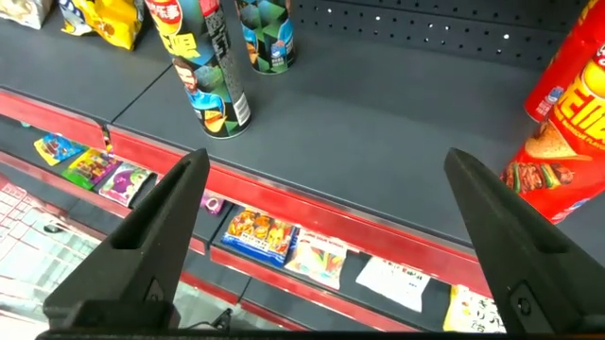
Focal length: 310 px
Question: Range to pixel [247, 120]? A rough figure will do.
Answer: 38 centimetres

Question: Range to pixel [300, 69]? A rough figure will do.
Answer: 45 centimetres

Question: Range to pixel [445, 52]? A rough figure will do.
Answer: 46 centimetres

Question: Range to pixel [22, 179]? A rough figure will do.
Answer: 106 centimetres

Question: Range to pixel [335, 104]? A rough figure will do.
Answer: 40 centimetres

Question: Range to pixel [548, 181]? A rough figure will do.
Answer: 23 centimetres

